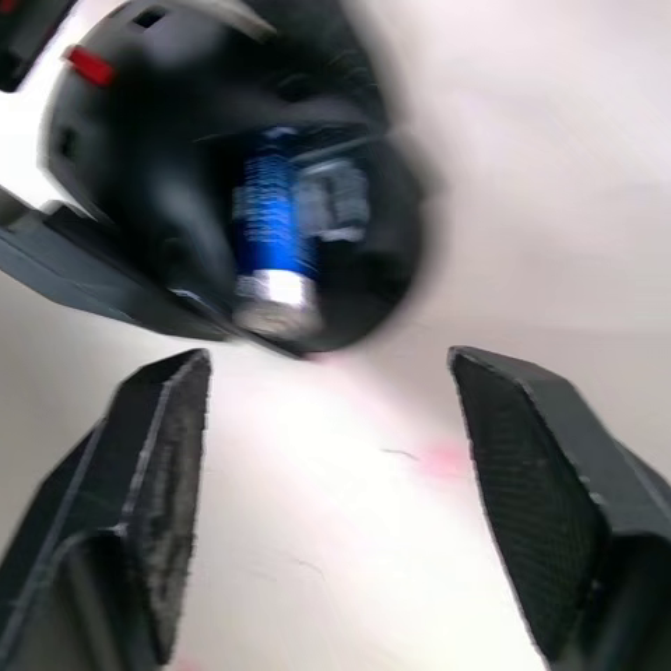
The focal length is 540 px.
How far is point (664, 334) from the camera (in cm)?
10.7
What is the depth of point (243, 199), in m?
0.114
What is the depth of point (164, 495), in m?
0.068
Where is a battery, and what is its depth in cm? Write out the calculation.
Position in the image: (274, 252)
Edge pixels: (277, 129), (277, 337)
Apparent span = 337 - 129 = 208 px
Real span ≈ 4.4 cm
Distance from the camera = focal length · real span / apparent span = 540 · 4.4 / 208 = 11.4 cm
